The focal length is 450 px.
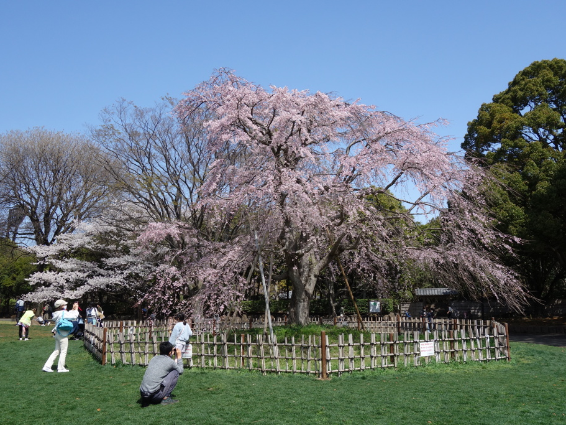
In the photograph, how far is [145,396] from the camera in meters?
6.90

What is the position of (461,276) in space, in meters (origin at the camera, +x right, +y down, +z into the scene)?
(4.78, 1.71, 12.03)

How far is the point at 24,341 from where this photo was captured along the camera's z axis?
51.9ft

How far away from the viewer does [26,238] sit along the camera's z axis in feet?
94.1

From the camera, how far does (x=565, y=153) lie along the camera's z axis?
823 inches

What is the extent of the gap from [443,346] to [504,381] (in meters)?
1.76

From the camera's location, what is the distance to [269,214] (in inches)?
457

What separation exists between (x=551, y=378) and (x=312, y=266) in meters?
6.86

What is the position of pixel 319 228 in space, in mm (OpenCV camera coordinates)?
(1010, 451, 12669)

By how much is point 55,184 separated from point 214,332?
21.3m

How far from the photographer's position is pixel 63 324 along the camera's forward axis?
373 inches

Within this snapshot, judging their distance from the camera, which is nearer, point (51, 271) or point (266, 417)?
point (266, 417)

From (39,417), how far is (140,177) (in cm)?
1607

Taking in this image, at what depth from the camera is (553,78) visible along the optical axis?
2325cm

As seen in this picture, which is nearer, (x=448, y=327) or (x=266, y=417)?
(x=266, y=417)

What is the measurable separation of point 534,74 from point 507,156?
590cm

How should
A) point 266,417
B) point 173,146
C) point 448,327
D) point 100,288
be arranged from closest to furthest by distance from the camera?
point 266,417 < point 448,327 < point 173,146 < point 100,288

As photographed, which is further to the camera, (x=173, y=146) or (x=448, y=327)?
(x=173, y=146)

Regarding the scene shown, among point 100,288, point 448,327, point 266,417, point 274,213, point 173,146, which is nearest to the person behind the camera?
point 266,417

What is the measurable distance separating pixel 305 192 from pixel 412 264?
4336 millimetres

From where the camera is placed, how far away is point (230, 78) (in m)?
14.7

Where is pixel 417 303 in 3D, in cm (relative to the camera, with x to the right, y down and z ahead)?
(935, 628, 3126)

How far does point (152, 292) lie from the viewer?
2197 centimetres
